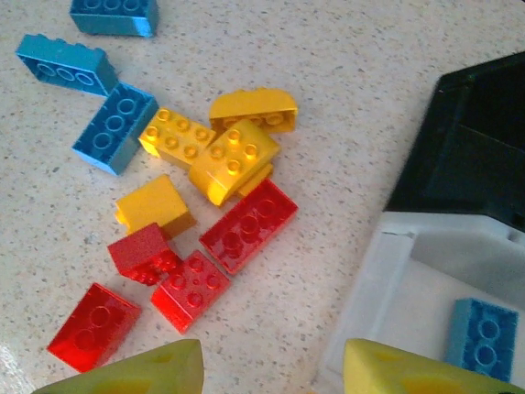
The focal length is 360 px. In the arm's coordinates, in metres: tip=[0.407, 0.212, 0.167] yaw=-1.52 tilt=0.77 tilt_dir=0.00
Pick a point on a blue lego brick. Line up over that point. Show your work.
Blue lego brick: pixel (59, 63)
Going straight down, the gripper lands at: (261, 346)
Offset right in the picture ≈ -0.150 m
Offset up in the picture ≈ 0.199 m
Picture right, in the arm's axes = (cos(yaw), sin(yaw)) = (cos(-1.52), sin(-1.52)) = (0.051, -0.999)
Picture up, in the arm's axes = (-sin(yaw), cos(yaw)) = (0.999, 0.051)
Move = offset right * picture right + offset up * picture up = -0.150 * (0.051, -0.999) + 0.199 * (0.999, 0.051) = (0.191, 0.160) m
Goal = tip + move = (0.407, 0.212) + (0.191, 0.160) = (0.598, 0.372) m
Length of the move = sqrt(0.191^2 + 0.160^2) = 0.249 m
Lined up before moving (within 0.02 m)? 0.249 >= 0.02, so no
